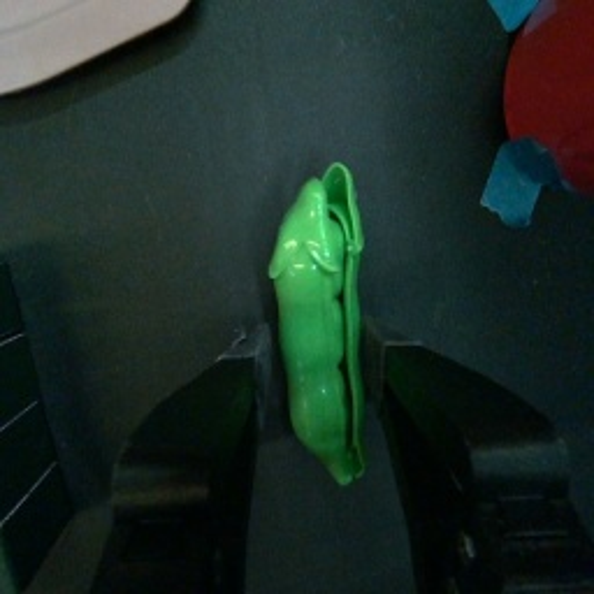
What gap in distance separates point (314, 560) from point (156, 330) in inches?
4.41

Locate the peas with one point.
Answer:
(323, 326)

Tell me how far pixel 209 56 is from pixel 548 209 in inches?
6.24

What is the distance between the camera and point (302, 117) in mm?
152

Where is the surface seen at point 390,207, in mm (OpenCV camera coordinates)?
(40, -29, 159)

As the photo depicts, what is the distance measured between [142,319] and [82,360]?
0.097ft

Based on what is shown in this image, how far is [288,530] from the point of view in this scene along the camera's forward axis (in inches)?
6.88

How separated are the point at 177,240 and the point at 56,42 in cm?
6.8

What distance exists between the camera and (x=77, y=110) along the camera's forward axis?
145 millimetres

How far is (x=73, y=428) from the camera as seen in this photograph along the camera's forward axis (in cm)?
15.9

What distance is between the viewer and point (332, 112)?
0.153 meters

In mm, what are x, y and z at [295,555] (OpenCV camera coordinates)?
(-2, 95, 176)

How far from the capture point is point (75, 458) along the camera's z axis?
6.30 inches

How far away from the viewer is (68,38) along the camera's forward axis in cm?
13.3

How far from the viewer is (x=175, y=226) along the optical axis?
0.500ft
